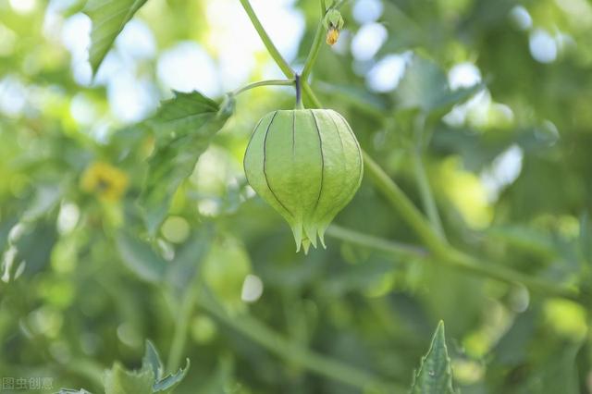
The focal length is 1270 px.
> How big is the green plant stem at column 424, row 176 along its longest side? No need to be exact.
close to 5 cm
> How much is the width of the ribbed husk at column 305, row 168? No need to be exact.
Approximately 3 cm.
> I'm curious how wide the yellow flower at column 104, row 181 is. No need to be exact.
Just about 2 cm.
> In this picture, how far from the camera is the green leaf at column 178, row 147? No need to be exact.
Roughly 37 cm.
